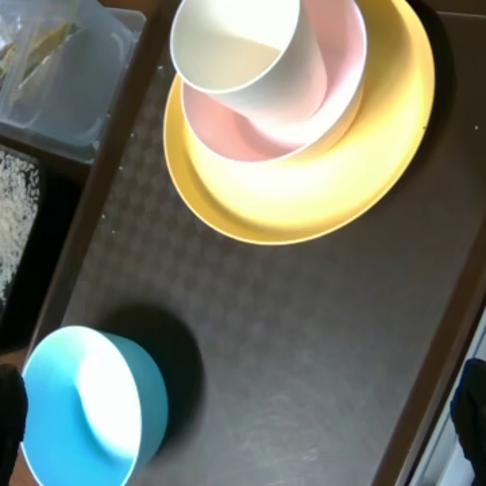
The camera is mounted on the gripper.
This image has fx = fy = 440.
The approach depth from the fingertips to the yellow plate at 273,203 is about 20.9 cm.
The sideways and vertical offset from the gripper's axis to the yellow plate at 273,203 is 2.6 cm right and 2.9 cm down.
